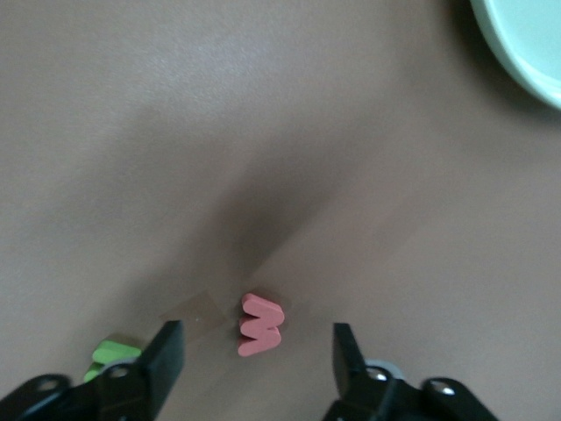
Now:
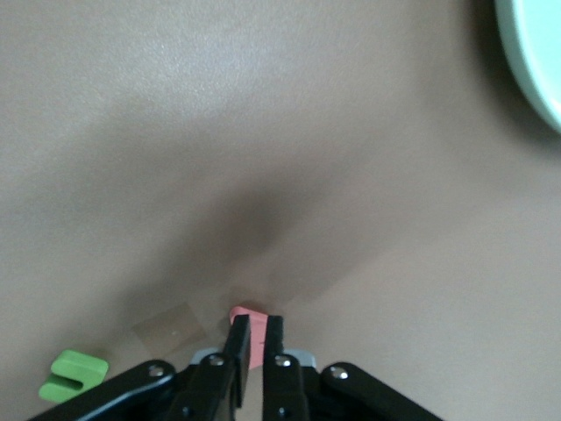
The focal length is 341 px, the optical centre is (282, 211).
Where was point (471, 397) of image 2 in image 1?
[483, 362]
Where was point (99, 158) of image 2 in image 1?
[116, 166]
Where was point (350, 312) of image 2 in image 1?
[358, 289]
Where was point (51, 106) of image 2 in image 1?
[71, 124]
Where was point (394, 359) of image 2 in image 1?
[404, 330]
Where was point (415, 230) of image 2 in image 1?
[413, 206]
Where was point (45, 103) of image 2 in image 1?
[65, 123]
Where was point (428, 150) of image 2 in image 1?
[417, 130]
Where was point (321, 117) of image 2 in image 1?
[312, 109]
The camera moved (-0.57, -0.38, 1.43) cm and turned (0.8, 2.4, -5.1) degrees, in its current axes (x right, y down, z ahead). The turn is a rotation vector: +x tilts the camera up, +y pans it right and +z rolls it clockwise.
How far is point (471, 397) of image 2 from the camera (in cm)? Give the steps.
Same point in image 1: (483, 362)
Lens distortion: small
With the camera's turn undone = (483, 362) rotated by (-0.8, -2.4, 5.1) degrees = (451, 381)
Disparity in x = 451 - 471 = -20 px
Pixels from centre = 451 - 282 = 169 px
Depth = (focal length · move right - pixels from centre · move ahead) / disparity = (341 · (-0.57) - 169 · 1.43) / (-20) = (-194.37 - 241.67) / (-20) = -436.04 / (-20) = 21.8 cm
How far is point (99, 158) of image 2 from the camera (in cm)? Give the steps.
Same point in image 1: (116, 166)
Lens distortion: small
With the camera's turn undone = (116, 166) rotated by (-0.8, -2.4, 5.1) degrees = (103, 154)
Disparity in x = 103 - 99 = 4 px, too small to triangulate
Depth by eye ≈ 14.7 cm
